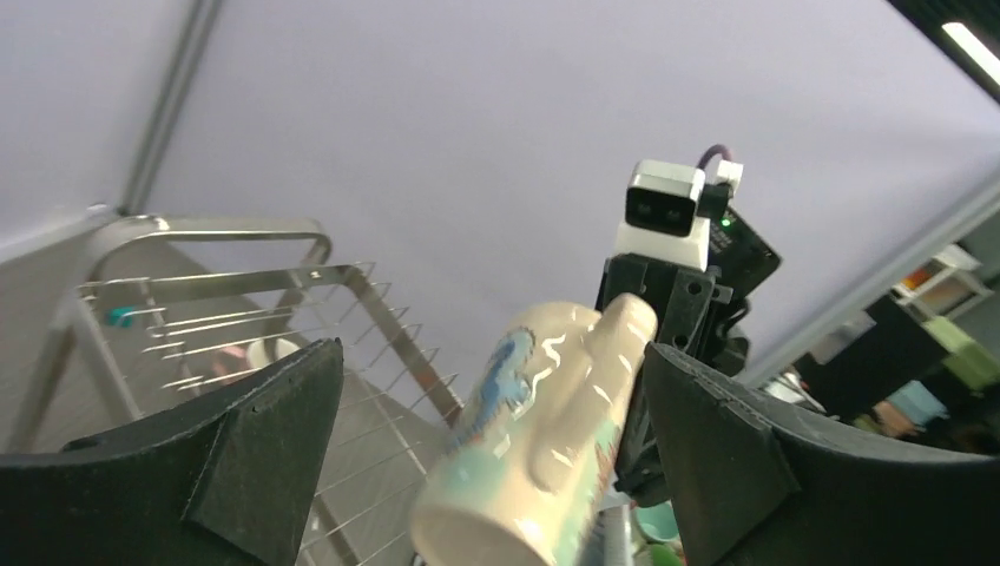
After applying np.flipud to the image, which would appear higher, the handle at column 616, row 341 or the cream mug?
the cream mug
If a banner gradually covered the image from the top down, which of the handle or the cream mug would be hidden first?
the handle
